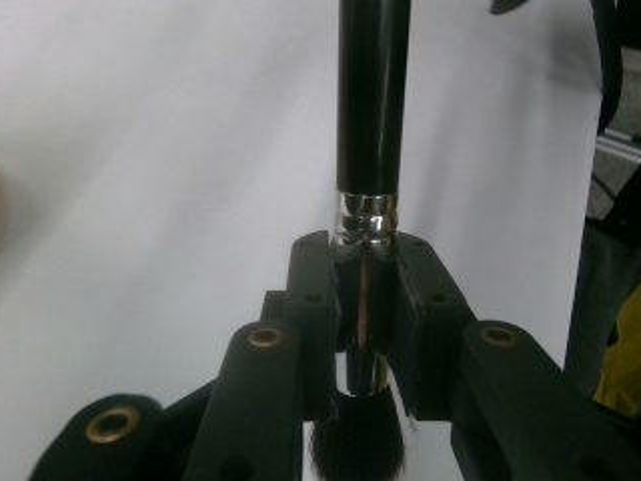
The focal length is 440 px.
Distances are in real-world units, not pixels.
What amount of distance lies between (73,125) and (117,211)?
6.5cm

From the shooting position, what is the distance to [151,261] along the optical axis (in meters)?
0.208

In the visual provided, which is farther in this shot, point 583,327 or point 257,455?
point 583,327

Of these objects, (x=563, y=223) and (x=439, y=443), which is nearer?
(x=439, y=443)

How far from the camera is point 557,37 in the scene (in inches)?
12.60

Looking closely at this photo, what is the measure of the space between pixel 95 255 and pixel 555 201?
0.817 feet

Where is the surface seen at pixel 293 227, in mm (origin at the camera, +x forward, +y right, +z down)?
(224, -14, -7)

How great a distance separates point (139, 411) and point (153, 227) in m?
0.173

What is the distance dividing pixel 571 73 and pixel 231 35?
0.775 ft

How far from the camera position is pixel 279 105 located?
26.2 cm

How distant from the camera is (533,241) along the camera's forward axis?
236 millimetres

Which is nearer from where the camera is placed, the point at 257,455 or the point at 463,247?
the point at 257,455

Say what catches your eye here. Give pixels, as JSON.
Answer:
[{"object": "handle", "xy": [373, 101]}]

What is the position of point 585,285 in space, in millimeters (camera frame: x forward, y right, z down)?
(298, 182, 31)

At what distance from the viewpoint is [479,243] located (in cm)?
23.2

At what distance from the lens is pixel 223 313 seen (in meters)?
0.200

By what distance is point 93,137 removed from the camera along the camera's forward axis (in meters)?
0.238

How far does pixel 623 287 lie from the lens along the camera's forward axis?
303 mm
